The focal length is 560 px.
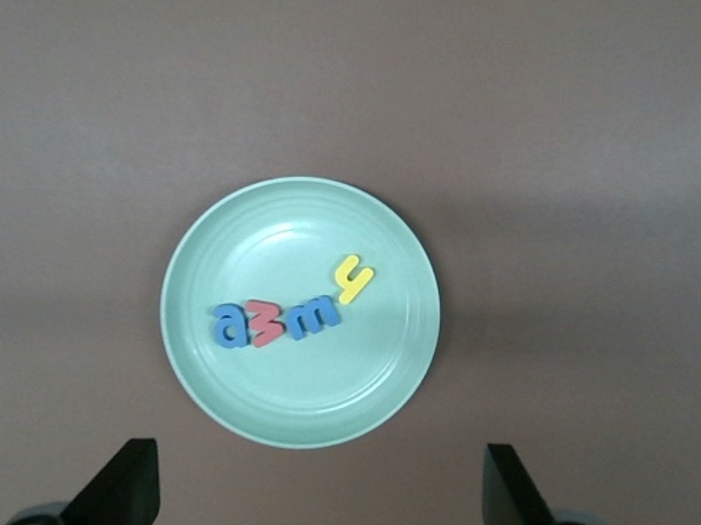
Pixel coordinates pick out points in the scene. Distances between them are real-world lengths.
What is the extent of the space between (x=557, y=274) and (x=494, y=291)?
0.05m

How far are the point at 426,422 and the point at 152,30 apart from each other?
357mm

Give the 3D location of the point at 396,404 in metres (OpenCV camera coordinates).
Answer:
(0.034, 0.105, 0.408)

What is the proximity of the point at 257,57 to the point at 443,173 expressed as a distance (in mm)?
158

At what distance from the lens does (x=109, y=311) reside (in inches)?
16.53

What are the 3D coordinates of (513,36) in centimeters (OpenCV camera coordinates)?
(11.8, -16.3, 39.6)

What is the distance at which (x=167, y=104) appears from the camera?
1.308 feet

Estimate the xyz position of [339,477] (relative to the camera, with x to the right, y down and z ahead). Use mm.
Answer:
(-9, 172, 442)

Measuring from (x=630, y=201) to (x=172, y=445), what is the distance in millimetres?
401

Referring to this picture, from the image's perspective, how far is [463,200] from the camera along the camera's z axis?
41.2cm

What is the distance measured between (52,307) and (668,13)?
0.51 m

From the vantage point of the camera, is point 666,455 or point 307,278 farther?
point 666,455

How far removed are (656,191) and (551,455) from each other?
22.2cm

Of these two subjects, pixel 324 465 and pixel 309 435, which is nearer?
pixel 309 435

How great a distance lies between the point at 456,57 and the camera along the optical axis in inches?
15.64

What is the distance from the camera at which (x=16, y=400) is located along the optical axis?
0.43 meters

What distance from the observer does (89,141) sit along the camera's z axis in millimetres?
401

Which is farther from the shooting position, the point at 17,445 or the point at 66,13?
the point at 17,445

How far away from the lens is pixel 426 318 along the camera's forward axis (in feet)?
1.33

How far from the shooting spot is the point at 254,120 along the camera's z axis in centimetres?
40.1

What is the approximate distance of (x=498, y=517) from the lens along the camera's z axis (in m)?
0.13
